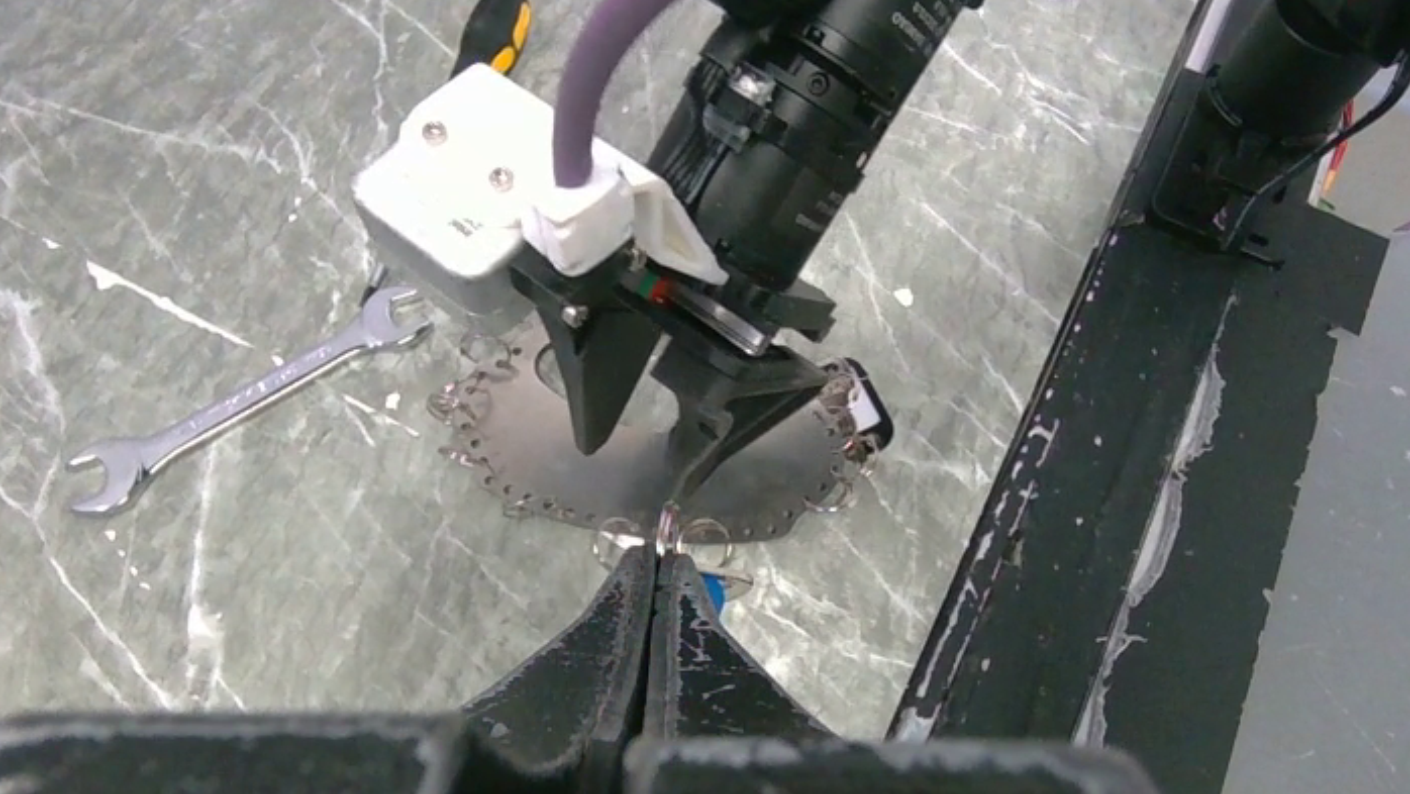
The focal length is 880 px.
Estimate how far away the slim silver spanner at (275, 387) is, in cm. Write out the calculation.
True size ~ 13.8 cm
Edge pixels: (106, 478), (394, 323)
Size in pixels = sqrt((394 - 106)**2 + (478 - 323)**2) = 327 px
Depth = focal length * true size / size in pixels = 880 * 13.8 / 327 = 37.1 cm
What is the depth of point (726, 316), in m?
0.237
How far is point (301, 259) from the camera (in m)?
0.424
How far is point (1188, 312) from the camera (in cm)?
41.5
